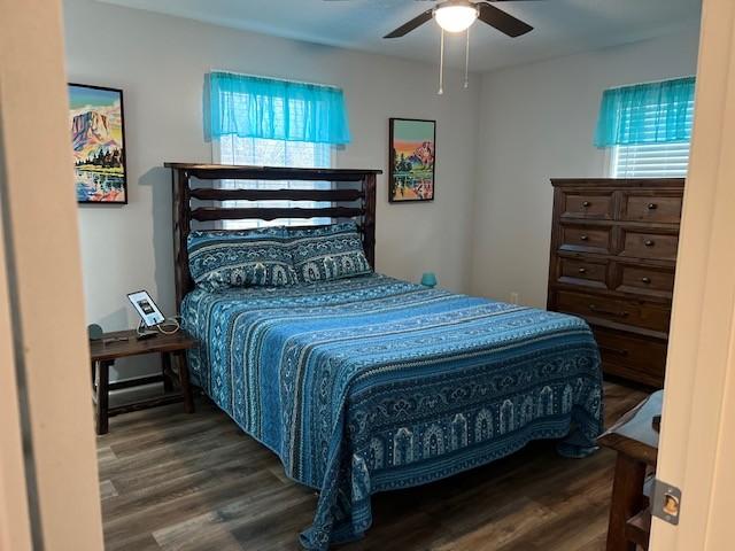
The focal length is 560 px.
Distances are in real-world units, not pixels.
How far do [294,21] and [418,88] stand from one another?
4.97 feet

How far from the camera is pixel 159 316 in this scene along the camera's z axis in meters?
3.42

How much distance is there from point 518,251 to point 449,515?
10.2ft

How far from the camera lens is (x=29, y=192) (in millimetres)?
513

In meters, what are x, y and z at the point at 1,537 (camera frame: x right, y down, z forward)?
(-0.35, 0.25, 0.53)

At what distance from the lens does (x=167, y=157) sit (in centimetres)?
369

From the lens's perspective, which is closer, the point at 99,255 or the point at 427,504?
the point at 427,504

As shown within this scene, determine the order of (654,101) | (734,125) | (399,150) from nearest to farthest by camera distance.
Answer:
(734,125) → (654,101) → (399,150)

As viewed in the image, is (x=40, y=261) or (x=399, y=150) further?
(x=399, y=150)

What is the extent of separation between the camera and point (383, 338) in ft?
8.35

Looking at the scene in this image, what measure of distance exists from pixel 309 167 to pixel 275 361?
7.01 feet

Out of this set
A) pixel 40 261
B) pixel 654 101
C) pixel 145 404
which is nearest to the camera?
pixel 40 261

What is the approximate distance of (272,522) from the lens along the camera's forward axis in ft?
7.63

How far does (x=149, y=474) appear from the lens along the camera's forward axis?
2688 millimetres

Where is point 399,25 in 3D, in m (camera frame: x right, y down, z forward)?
(0.21, -1.66, 3.73)

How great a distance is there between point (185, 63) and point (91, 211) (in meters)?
1.14

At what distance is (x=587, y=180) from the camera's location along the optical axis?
154 inches

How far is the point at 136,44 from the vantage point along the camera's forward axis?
3.50 metres

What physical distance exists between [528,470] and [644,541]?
64.2 inches

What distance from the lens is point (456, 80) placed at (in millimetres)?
5109

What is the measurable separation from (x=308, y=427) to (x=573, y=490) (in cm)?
128

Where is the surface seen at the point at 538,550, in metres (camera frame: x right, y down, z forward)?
(0.66, 1.06, 2.16)
